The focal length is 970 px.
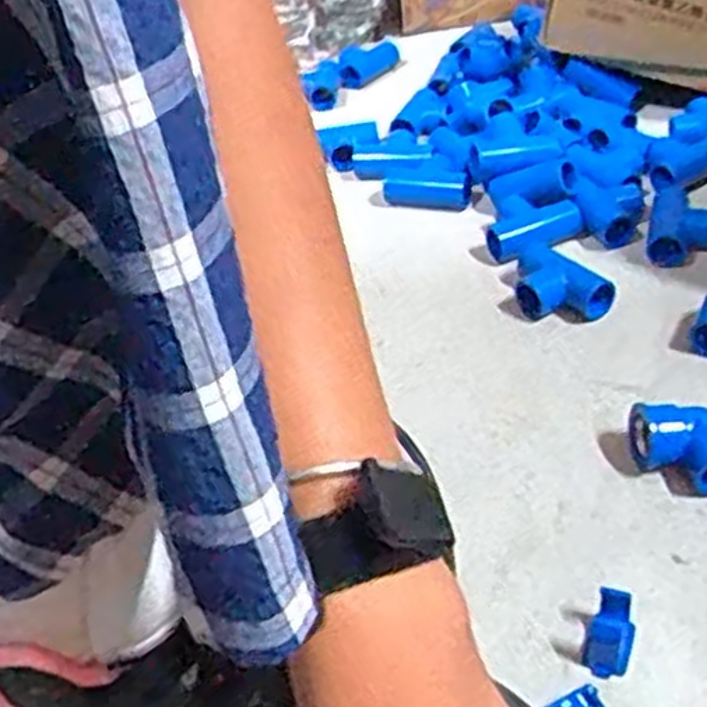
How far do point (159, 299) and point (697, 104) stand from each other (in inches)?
26.59

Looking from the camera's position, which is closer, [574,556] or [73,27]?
[73,27]

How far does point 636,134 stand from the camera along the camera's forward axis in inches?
28.93

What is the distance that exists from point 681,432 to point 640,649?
0.367 feet

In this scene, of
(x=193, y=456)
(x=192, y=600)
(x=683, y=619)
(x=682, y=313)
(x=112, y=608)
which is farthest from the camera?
(x=682, y=313)

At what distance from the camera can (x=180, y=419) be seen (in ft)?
0.64

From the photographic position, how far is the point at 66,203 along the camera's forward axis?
218 millimetres

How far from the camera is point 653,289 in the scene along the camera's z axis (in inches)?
23.81

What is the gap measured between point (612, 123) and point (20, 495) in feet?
1.94

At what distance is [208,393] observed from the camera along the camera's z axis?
193 mm

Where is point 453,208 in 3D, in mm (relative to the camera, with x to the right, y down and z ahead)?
(74, -107, 710)

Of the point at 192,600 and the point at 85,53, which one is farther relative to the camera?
the point at 192,600

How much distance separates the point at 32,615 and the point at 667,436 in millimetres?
299

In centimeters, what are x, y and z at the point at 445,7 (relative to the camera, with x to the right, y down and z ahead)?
(9.6, -36.3, 99.1)

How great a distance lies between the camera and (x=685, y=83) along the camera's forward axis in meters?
0.76

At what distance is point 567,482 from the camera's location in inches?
19.26

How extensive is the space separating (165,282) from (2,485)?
4.80 inches

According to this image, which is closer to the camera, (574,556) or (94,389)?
(94,389)

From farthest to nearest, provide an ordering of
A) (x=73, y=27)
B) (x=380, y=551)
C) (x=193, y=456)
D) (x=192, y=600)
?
(x=380, y=551), (x=192, y=600), (x=193, y=456), (x=73, y=27)

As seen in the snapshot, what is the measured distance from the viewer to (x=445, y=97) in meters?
0.82

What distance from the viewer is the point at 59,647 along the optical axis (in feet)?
1.06

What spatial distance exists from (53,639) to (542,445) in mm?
276

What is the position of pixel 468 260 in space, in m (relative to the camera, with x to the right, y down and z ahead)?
(0.080, -0.064, 0.664)
